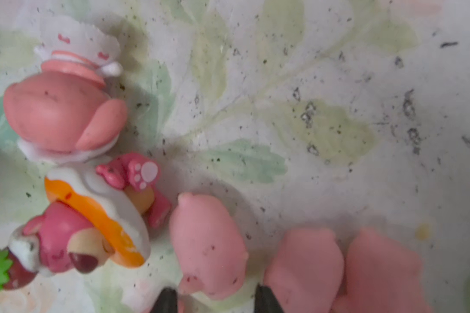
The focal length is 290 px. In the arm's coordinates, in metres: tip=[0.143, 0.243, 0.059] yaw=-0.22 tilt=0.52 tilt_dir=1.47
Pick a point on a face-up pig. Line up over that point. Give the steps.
Face-up pig: at (206, 238)
Going straight down, the gripper lands at: (216, 267)
Error right in the picture ≈ -0.004 m
Error up in the picture ≈ 0.010 m
Picture right, in the arm's axes = (cos(yaw), sin(yaw)) = (cos(-0.22), sin(-0.22)) = (0.976, -0.218)
Picture up, in the arm's axes = (-sin(yaw), cos(yaw)) = (0.218, 0.976)
Move = error right × picture right + error up × picture up = -0.004 × (0.976, -0.218) + 0.010 × (0.218, 0.976) = (-0.002, 0.011) m
Target = tip + move = (0.143, 0.243) + (-0.002, 0.011) = (0.141, 0.254) m
Distance to move = √((-0.002)² + 0.011²) = 0.011 m
Lined up before moving (within 0.02 m)? 0.011 < 0.02, so yes
